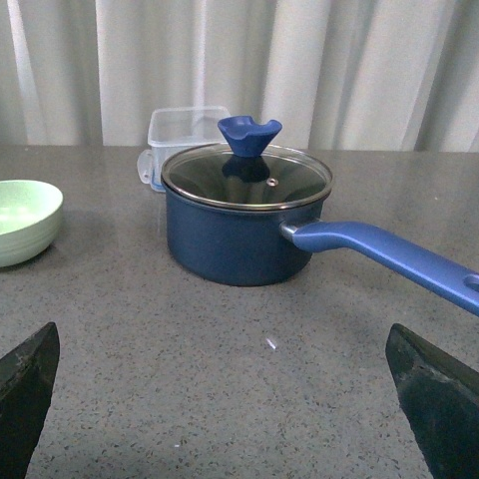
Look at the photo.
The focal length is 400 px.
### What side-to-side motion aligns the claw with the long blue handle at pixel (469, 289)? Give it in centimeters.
The TCP must translate sideways to align with the long blue handle at pixel (469, 289), by 15.9 cm right.

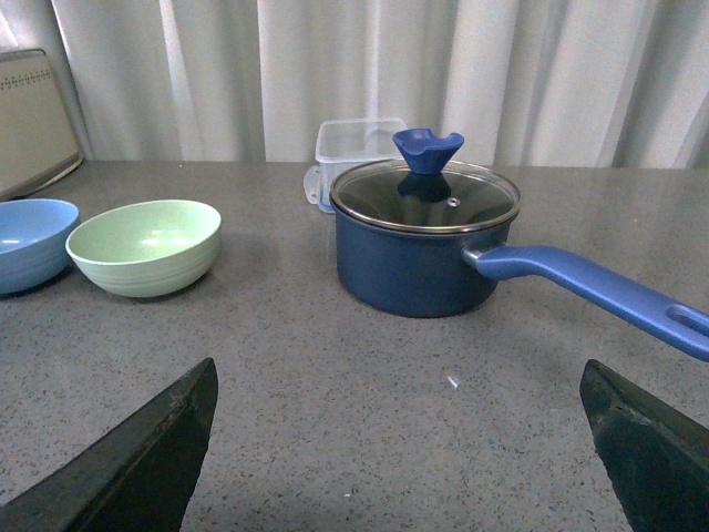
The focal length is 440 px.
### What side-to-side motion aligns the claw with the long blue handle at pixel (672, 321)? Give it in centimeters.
The TCP must translate sideways to align with the long blue handle at pixel (672, 321), by 15.9 cm right.

